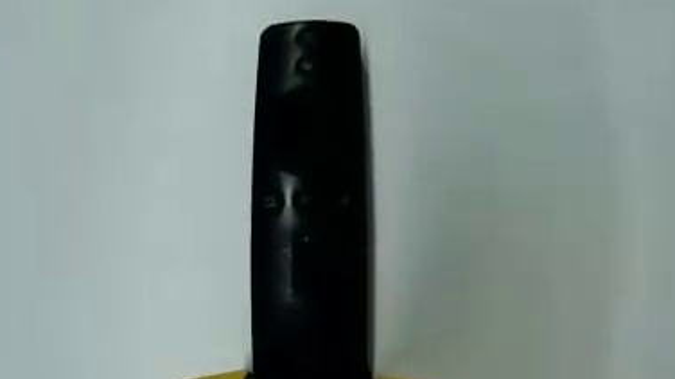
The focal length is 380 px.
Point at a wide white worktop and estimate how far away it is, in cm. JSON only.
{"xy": [534, 173], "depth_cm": 13.2}
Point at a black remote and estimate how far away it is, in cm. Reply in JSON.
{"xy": [309, 227], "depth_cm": 11.6}
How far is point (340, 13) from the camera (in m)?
0.145
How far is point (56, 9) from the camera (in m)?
0.155
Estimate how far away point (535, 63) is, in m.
0.139
